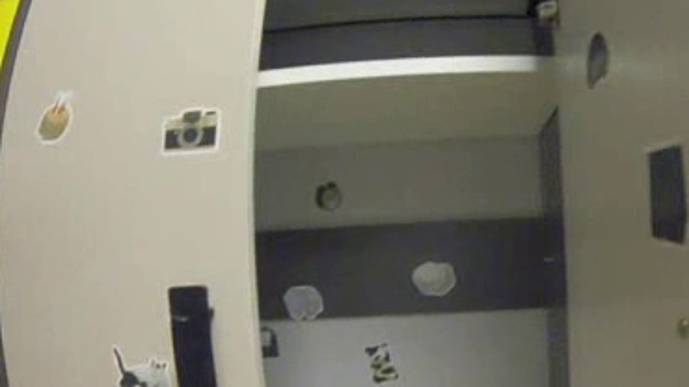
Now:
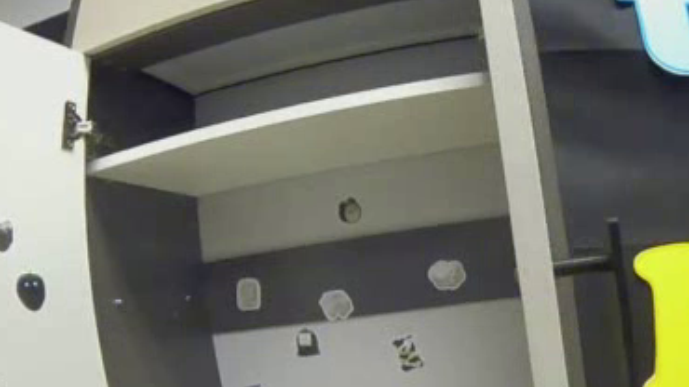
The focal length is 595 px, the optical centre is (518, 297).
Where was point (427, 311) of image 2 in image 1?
[407, 318]
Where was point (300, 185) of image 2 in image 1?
[275, 161]
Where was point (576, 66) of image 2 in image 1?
hidden
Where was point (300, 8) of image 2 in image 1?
out of view
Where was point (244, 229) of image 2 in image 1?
hidden
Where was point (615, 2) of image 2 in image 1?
hidden
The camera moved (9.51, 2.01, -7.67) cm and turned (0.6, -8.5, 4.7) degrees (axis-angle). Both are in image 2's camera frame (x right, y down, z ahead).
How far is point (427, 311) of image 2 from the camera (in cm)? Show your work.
In image 1: (407, 318)
Lens distortion: small
Corrected for the turn = (407, 318) rotated by (-0.6, 8.5, -4.7) degrees = (499, 329)
Parallax in x = 499 - 427 = 72 px
Pixels from centre = 499 - 518 = -19 px
Depth = (focal length * move right - pixels from centre * move ahead) / parallax = (595 * 9.51 - (-19) * (-7.67)) / 72 = (5658.45 - 145.73) / 72 = 5512.72 / 72 = 76.6 cm
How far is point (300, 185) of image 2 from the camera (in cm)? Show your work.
In image 1: (275, 161)
Lens distortion: too large to triangulate
Depth by eye ≈ 77.8 cm
